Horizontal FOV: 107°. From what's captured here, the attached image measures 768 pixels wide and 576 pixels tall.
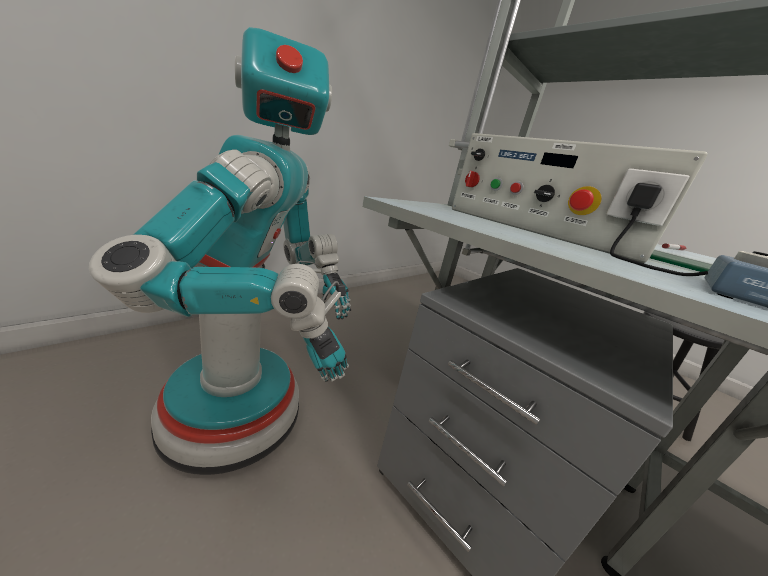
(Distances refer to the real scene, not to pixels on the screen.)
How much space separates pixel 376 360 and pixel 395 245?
3.710ft

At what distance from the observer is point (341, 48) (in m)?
1.38

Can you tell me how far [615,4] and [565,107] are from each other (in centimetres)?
55.8

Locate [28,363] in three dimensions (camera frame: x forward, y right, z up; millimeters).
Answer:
(980, -1213, -258)

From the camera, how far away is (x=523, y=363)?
48.9 cm

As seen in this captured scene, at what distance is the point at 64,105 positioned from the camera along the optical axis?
88.4cm

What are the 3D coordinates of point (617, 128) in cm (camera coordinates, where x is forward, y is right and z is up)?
(184.6, 150.1, 102.5)

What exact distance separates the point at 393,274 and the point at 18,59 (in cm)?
197.8

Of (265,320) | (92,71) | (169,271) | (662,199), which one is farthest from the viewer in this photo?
(265,320)

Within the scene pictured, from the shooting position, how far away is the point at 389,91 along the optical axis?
5.449ft

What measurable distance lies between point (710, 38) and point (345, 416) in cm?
131.2

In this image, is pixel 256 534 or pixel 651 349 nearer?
pixel 651 349

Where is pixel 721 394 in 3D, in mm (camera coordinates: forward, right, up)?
(1666, 1957, -618)

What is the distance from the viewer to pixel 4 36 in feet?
2.53

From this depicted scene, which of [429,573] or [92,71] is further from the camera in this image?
[92,71]

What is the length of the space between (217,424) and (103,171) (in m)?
0.97

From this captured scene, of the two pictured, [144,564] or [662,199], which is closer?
[662,199]

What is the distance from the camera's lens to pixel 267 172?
536 mm

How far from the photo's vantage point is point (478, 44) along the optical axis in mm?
2005

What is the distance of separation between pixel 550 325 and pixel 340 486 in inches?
27.55

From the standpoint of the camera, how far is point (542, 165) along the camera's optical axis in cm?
61.7

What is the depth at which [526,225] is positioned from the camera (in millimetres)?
657

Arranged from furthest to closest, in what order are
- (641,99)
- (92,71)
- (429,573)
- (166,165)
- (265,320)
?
(641,99), (265,320), (166,165), (92,71), (429,573)
